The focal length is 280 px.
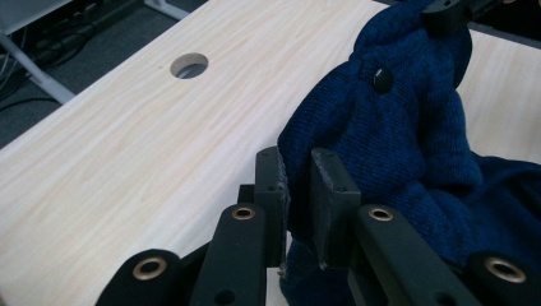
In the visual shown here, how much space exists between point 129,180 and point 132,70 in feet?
0.546

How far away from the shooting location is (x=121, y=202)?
26.0cm

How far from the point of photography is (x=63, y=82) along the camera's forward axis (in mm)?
1393

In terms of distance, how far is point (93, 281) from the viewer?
0.225m

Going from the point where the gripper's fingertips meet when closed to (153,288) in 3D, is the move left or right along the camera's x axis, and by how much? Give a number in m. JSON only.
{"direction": "left", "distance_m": 0.031}

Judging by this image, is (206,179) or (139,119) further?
(139,119)

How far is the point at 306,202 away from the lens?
0.316 feet

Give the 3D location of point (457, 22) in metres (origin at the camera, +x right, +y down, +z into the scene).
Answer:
(0.100, -0.070, 0.147)

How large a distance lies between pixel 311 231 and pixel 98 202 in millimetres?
245

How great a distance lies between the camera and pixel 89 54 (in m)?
1.498

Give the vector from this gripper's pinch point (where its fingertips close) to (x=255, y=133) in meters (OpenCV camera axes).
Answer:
(-0.025, -0.028, 0.178)

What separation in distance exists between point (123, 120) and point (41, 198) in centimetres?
10.9

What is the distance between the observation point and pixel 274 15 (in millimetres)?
402

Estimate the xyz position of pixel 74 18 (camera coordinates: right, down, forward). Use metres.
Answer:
(-1.198, -0.825, 1.678)

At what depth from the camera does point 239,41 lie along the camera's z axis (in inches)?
14.82

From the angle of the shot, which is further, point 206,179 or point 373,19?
point 206,179

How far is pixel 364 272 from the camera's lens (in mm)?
69

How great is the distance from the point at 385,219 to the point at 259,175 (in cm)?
3.8

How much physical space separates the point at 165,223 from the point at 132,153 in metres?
0.091

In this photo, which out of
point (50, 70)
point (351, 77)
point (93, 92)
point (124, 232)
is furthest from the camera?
point (50, 70)

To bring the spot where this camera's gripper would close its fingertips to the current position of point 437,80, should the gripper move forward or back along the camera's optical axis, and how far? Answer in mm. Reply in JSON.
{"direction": "forward", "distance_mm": 31}

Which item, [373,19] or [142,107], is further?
[142,107]

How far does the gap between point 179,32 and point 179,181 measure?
244 mm

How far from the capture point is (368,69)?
0.359 ft

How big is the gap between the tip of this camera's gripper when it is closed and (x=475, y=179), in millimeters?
79

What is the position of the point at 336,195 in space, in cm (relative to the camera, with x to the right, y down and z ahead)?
(1.7, 1.1, 7.3)

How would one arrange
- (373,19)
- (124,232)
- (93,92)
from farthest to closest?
(93,92)
(124,232)
(373,19)
